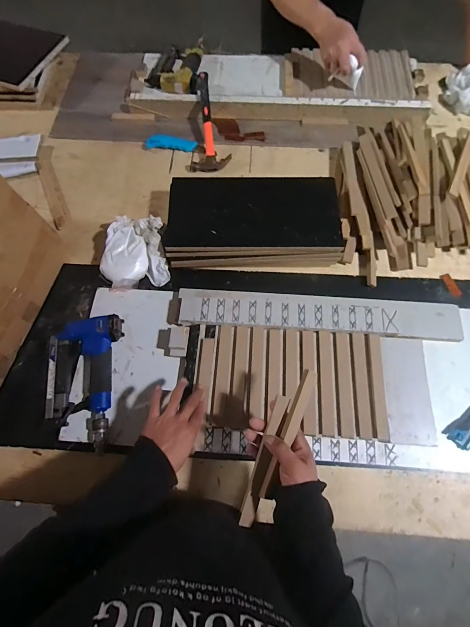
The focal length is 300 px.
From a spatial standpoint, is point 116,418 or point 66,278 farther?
point 66,278

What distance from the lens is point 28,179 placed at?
77.7cm

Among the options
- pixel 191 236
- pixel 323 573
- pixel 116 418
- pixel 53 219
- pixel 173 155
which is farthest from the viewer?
pixel 173 155

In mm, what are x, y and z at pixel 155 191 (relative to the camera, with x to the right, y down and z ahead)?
(-193, -299, 742)

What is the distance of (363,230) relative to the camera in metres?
0.669

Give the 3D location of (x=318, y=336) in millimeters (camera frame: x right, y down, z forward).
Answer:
(159, 43, 576)

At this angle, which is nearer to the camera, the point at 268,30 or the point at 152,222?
the point at 152,222

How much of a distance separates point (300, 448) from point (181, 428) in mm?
174

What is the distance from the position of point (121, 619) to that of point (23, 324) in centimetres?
53.8

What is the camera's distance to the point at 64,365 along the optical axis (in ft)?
1.840

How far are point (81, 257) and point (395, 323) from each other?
67.1 cm

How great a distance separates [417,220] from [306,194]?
0.805 feet

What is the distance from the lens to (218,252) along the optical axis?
25.57 inches

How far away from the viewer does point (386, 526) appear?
50.0 centimetres

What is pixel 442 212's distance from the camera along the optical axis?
2.127ft

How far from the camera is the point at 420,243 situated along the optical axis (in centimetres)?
65.1

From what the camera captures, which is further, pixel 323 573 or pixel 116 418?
pixel 116 418

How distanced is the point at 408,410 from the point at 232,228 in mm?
484

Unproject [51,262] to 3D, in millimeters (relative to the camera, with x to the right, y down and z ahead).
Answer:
(-377, -104, 626)

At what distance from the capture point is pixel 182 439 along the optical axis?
1.461ft

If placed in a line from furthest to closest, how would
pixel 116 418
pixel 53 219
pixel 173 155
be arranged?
1. pixel 173 155
2. pixel 53 219
3. pixel 116 418

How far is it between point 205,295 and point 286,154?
0.468 meters

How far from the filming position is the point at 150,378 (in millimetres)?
569
